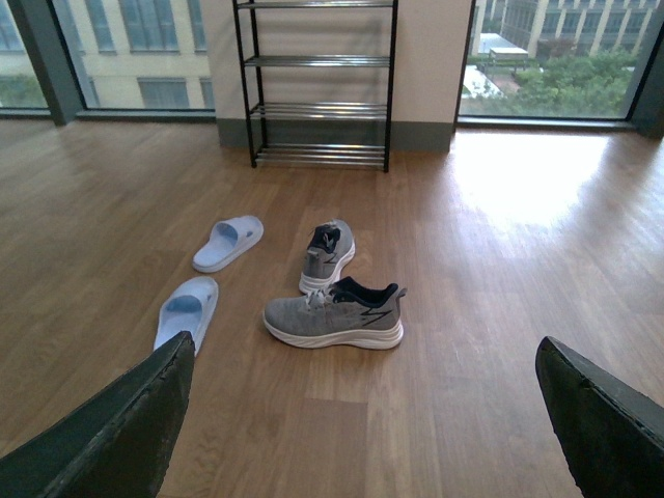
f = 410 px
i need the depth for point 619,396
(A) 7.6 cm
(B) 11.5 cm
A
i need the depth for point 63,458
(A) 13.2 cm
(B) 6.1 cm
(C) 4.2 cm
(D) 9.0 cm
B
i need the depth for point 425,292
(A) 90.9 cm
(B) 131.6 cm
A
